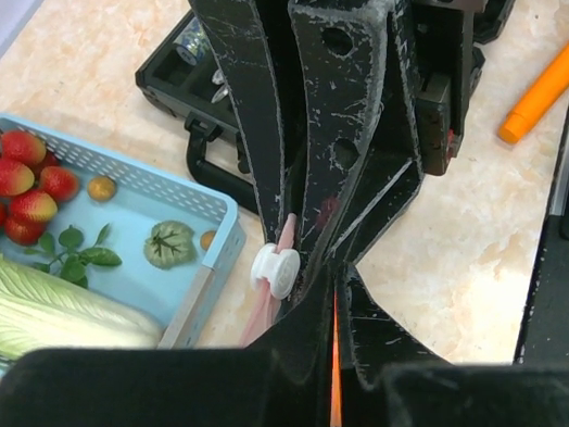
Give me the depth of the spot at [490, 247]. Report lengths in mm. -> Depth: 450 millimetres.
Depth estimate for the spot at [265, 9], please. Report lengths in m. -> It's about 0.113 metres away.
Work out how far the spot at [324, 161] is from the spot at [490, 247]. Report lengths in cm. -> Approximately 37.5 centimetres.
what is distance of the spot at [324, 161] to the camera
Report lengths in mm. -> The spot at [324, 161] sits about 133 millimetres away.
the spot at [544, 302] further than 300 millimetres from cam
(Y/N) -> Y
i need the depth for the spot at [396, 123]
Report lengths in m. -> The depth is 0.143 metres.
